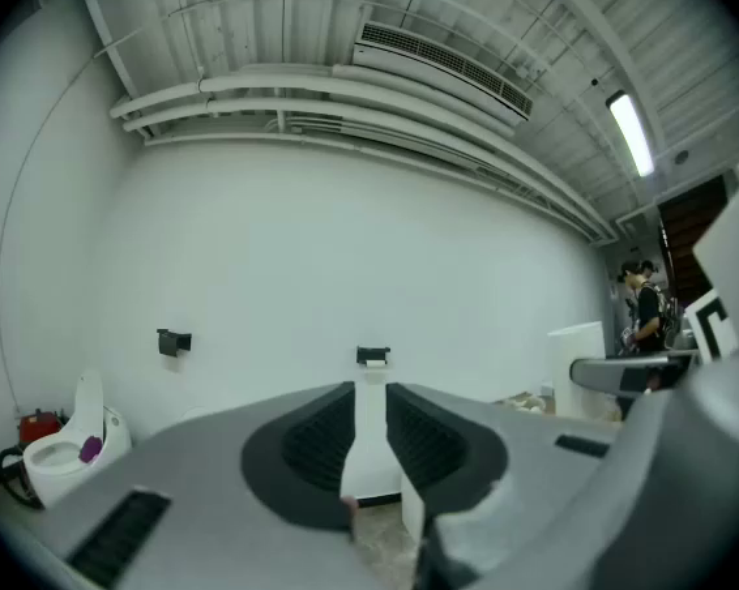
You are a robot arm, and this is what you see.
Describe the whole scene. A gripper faces a plain white wall with two black fixtures mounted on it, in a room with exposed pipes, an air vent and a lit lamp overhead. A white toilet with a purple item on it stands at the left, next to something red. At the right, a person in dark clothing and a cap stands in the background.
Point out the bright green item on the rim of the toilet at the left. The item there is purple, not green.
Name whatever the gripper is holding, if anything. Nothing visible
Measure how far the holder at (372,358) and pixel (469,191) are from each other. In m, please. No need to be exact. 1.6
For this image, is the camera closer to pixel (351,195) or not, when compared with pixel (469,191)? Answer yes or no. Yes.
